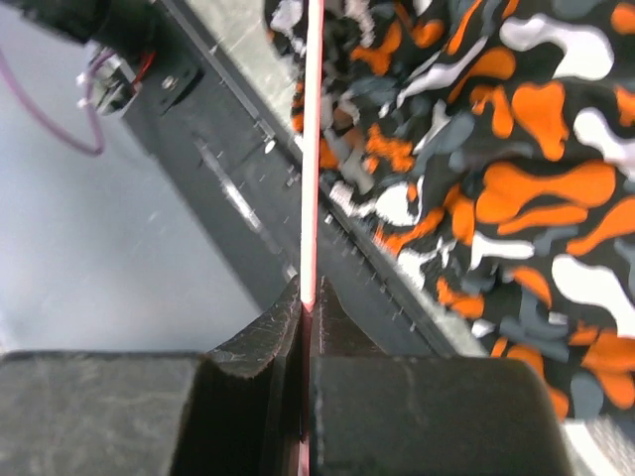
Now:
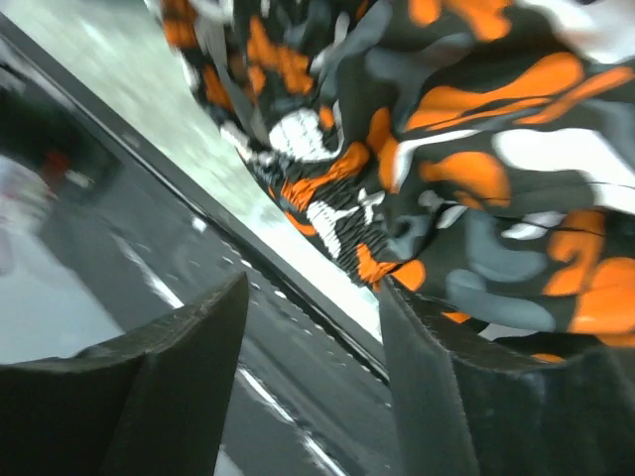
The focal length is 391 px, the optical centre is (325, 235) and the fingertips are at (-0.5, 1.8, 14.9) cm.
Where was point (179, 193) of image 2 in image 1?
[253, 116]
